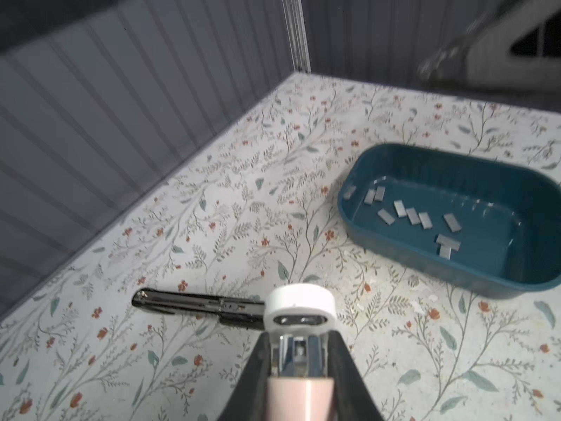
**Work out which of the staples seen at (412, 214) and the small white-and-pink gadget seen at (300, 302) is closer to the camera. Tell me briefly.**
The small white-and-pink gadget is in front.

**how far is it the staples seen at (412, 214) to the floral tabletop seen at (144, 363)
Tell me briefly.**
Somewhere around 0.42 m.

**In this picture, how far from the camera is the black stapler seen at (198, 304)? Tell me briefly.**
0.33 m.

